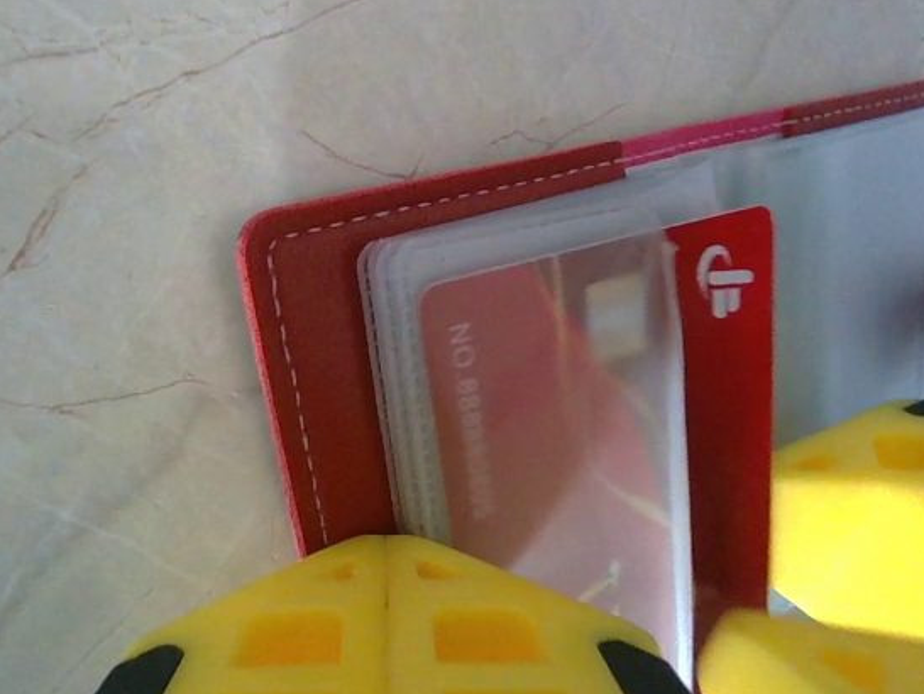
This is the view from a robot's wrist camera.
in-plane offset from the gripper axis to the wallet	0.089 m right, 0.043 m up
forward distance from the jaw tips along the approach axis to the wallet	0.060 m
